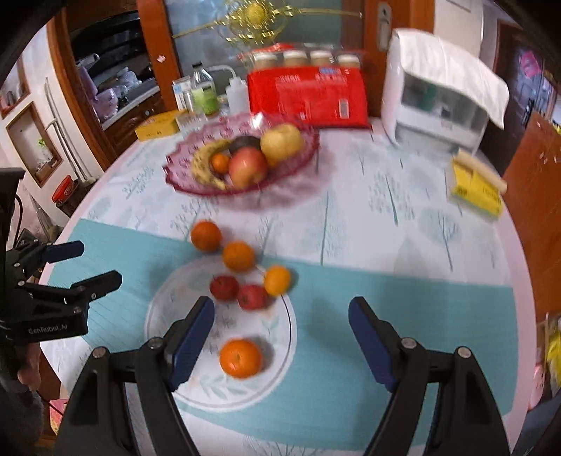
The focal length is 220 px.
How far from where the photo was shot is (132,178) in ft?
1.427

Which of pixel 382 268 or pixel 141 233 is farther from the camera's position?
pixel 141 233

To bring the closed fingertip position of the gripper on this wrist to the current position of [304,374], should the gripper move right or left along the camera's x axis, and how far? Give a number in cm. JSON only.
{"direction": "right", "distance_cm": 2.4}

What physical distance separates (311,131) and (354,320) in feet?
1.105

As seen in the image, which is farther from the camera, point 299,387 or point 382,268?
point 382,268

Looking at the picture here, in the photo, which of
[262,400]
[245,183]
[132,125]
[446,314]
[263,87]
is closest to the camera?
[262,400]

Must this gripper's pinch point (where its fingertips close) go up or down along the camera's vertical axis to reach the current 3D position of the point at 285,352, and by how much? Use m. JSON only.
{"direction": "down", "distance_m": 0.087}

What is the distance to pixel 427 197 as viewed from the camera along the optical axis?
1.076ft

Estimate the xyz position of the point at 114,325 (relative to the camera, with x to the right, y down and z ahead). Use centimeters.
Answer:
(-25.6, 12.8, 23.5)

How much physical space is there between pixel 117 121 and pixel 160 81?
807 millimetres

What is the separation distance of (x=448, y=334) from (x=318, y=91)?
51.9 cm

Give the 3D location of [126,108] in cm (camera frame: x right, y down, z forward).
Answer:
(-109.1, -93.3, 98.9)

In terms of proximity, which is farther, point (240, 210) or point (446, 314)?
point (240, 210)

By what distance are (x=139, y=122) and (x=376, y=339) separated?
1.813 metres

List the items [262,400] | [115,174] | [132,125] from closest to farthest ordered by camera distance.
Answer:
[262,400] → [115,174] → [132,125]

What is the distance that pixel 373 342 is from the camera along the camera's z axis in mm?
79

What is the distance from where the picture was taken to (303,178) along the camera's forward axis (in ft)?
1.211

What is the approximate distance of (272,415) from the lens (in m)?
0.175

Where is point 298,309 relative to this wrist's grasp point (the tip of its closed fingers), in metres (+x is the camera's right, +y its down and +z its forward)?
(0.019, 0.043, 0.115)

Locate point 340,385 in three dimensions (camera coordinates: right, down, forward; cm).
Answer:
(6.5, 15.8, 18.9)

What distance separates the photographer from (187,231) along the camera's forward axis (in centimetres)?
32.2

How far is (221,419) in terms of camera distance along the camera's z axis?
172 mm

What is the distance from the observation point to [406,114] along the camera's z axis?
0.331 m

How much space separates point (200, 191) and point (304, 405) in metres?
0.291

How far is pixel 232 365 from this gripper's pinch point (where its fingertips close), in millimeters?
112

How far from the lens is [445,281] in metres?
0.239

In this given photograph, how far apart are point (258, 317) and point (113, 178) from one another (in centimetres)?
58.1
